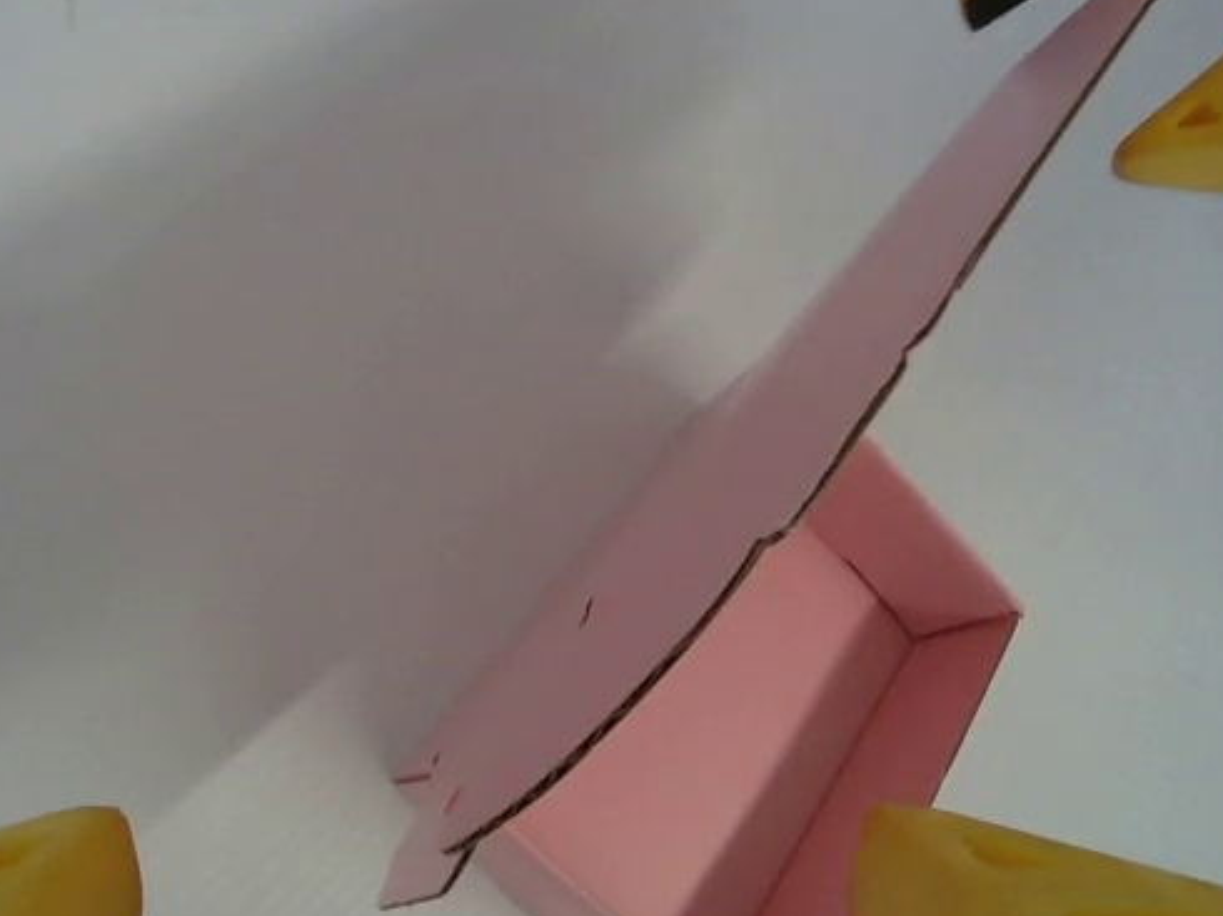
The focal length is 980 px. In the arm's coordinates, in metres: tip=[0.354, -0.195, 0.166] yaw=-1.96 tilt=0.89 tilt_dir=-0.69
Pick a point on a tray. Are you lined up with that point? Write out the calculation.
Tray: at (799, 730)
Spot straight below the gripper: (288, 871)
Offset right in the picture: about 0.143 m
Offset up in the picture: about 0.038 m
Picture right, in the arm's axes = (cos(yaw), sin(yaw)) = (cos(-1.96), sin(-1.96)) = (-0.379, -0.925)
Picture up, in the arm's axes = (-sin(yaw), cos(yaw)) = (0.925, -0.379)
Move = offset right * picture right + offset up * picture up = 0.143 * (-0.379, -0.925) + 0.038 * (0.925, -0.379) = (-0.019, -0.147) m
Target = tip + move = (0.354, -0.195) + (-0.019, -0.147) = (0.335, -0.342) m
Length of the move = sqrt((-0.019)^2 + (-0.147)^2) = 0.148 m
Lined up (within 0.02 m)? 0.148 >= 0.02, so no
